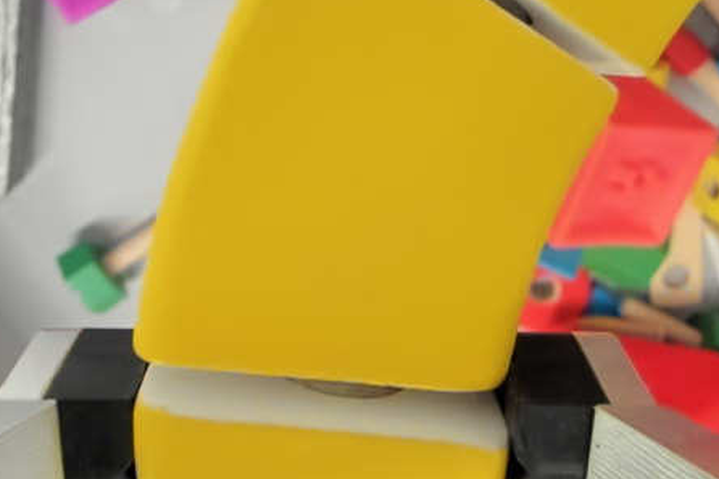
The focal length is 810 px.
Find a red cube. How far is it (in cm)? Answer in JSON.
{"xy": [642, 168], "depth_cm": 30.7}
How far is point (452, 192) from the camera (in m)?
0.082
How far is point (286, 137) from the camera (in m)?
0.079
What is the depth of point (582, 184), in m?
0.300
